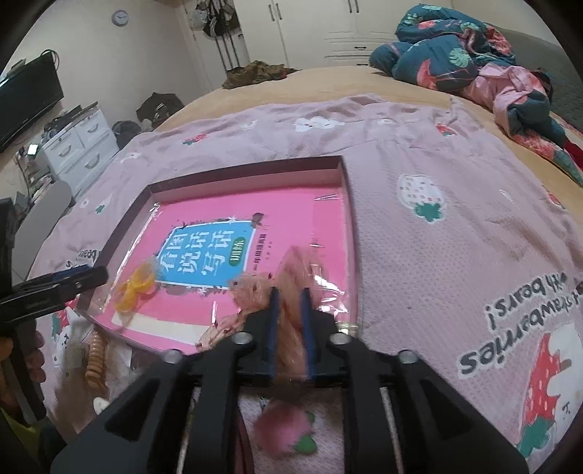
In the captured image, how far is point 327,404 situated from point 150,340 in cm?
17.1

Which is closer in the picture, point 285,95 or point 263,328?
point 263,328

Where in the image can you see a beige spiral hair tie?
(95, 358)

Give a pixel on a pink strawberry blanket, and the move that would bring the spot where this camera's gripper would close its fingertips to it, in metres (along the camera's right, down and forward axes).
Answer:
[455, 218], offset (0.172, -0.058, 0.058)

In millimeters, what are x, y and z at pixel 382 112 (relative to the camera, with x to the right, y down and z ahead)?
(200, -272, 396)

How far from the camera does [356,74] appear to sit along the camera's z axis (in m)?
0.91

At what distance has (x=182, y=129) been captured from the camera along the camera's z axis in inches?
21.91

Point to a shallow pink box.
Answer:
[347,204]

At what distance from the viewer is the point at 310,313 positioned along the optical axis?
0.10 meters

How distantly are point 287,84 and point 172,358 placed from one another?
1104 mm

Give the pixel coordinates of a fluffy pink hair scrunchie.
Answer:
[291,269]

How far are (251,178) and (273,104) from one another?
0.35m

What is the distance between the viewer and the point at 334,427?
0.354ft

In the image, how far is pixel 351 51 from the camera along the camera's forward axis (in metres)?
1.67

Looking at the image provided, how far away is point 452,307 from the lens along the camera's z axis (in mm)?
138

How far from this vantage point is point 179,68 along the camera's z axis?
204.5 centimetres

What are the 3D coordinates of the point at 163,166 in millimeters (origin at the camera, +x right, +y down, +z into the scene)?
(-267, -156, 403)

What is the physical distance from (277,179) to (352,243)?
0.482 feet

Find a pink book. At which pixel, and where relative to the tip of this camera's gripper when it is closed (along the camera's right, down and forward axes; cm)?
(226, 215), offset (-7.9, -6.6, 14.0)

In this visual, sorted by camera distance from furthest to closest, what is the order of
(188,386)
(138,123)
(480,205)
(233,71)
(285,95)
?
1. (138,123)
2. (233,71)
3. (285,95)
4. (480,205)
5. (188,386)

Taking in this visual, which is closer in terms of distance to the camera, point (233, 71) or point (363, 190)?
point (363, 190)

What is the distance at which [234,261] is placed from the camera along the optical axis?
21.7 centimetres
